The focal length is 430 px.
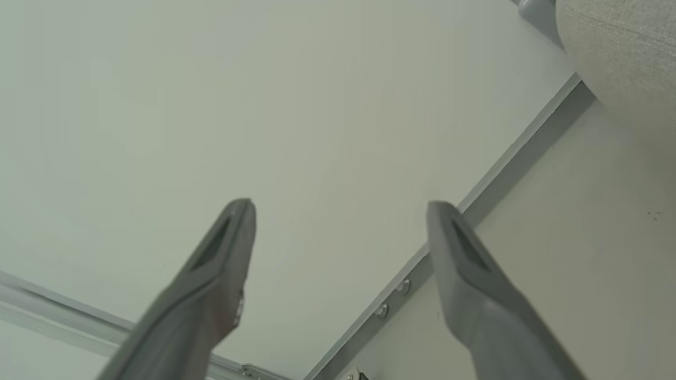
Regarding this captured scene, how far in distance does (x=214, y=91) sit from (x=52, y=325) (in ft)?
1.76

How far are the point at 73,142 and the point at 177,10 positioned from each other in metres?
0.30

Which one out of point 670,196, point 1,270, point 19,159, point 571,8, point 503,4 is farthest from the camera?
point 1,270

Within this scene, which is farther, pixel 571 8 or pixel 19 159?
pixel 19 159

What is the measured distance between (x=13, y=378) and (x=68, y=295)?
0.22 metres

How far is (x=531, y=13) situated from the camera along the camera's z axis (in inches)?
24.99

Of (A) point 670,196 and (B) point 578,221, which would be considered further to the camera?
(B) point 578,221

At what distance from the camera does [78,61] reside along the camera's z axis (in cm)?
65.4

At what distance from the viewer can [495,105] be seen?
2.345ft

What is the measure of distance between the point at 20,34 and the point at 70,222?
0.35 meters

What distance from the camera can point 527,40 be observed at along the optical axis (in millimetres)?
664

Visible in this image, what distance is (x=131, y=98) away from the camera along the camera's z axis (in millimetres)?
688

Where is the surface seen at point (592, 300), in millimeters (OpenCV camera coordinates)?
(336, 145, 574)

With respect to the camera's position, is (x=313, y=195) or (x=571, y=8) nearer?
(x=571, y=8)

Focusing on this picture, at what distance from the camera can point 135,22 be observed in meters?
0.63

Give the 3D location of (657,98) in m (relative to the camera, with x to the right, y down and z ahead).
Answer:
(0.213, -0.061, 0.286)

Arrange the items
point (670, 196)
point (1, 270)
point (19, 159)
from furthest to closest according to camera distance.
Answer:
point (1, 270), point (19, 159), point (670, 196)

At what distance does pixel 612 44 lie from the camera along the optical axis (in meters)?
0.32

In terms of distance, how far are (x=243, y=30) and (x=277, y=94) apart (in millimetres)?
112

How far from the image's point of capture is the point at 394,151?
0.75 m

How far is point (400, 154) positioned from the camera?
754 millimetres

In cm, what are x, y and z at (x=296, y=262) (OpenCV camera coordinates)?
(-8.2, 14.5, 86.3)

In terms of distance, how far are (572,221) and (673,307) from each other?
198 mm
